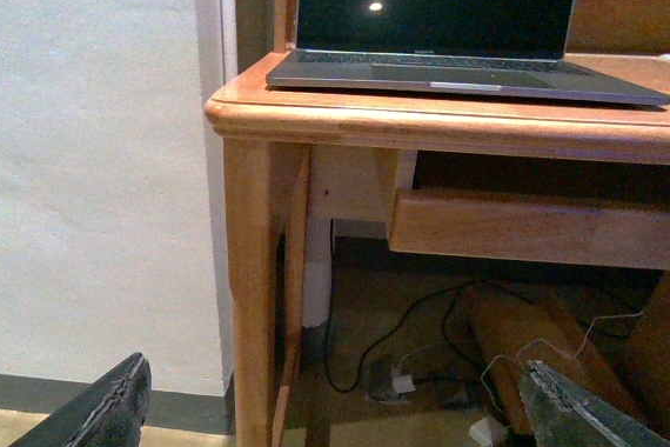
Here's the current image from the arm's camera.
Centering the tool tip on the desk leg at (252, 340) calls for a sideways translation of 1.9 inches left.
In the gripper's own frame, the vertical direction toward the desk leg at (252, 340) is down.
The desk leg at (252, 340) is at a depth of 17.7 inches.
